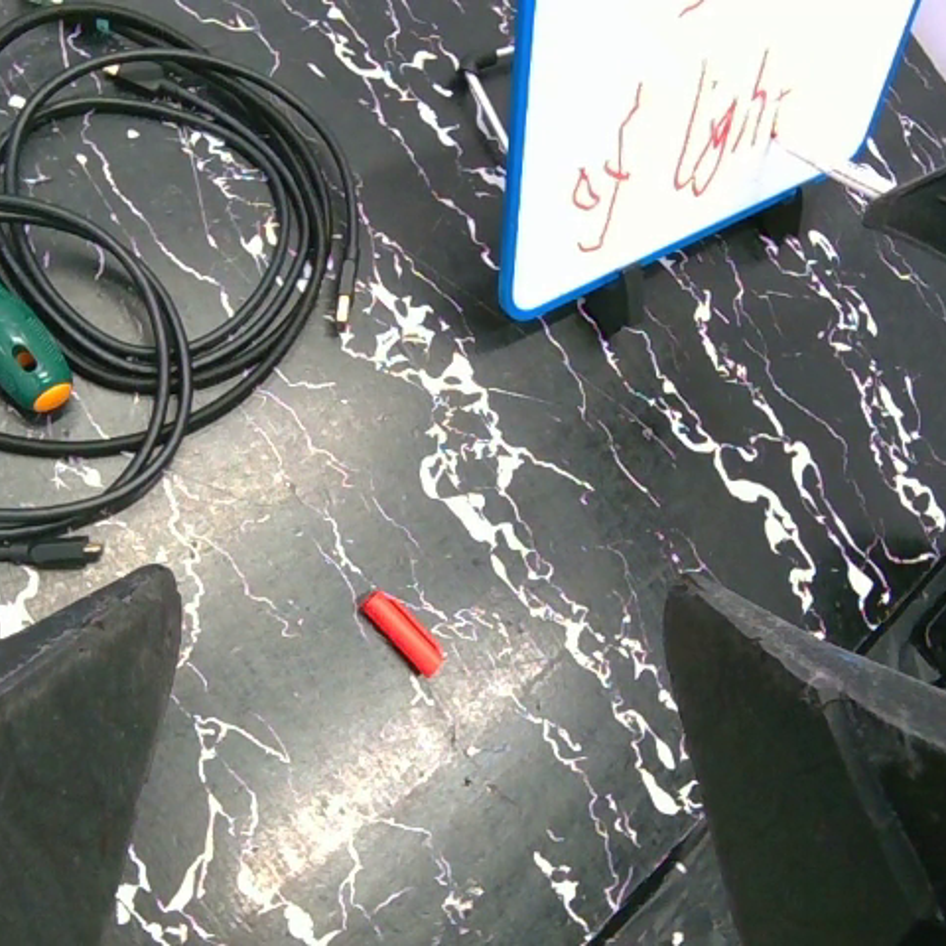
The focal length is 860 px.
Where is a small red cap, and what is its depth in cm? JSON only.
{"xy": [387, 611], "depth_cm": 36.4}
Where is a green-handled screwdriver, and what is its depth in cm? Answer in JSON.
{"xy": [14, 349], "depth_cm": 32.1}
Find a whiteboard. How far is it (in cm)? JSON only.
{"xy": [665, 83], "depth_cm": 37.3}
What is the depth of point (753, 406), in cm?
47.8
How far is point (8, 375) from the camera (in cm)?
32.0
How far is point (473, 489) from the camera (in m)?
0.403
